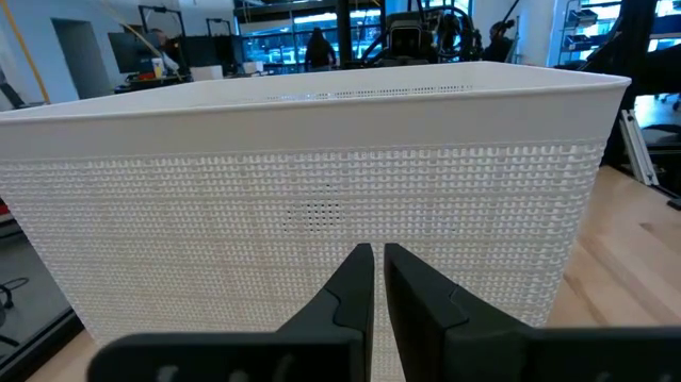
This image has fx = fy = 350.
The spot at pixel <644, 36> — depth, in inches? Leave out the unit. 22.9
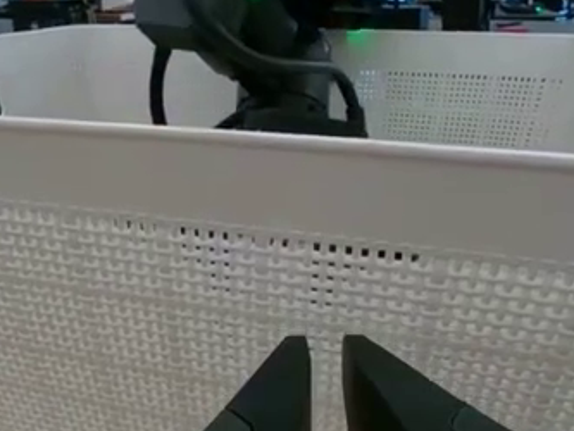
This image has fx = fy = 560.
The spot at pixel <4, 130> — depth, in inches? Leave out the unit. 5.5
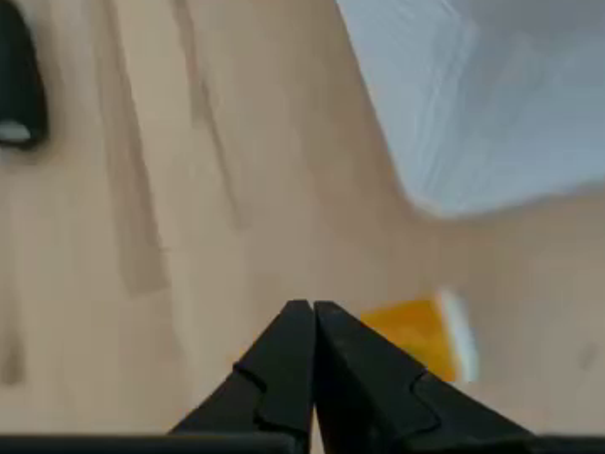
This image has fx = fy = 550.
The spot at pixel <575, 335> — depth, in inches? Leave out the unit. 10.9
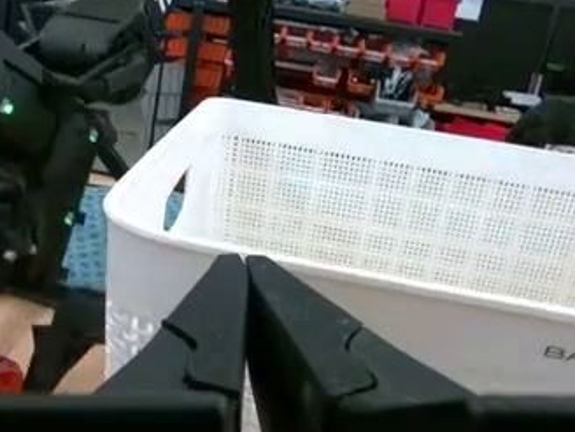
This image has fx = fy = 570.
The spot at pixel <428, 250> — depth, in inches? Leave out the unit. 17.1
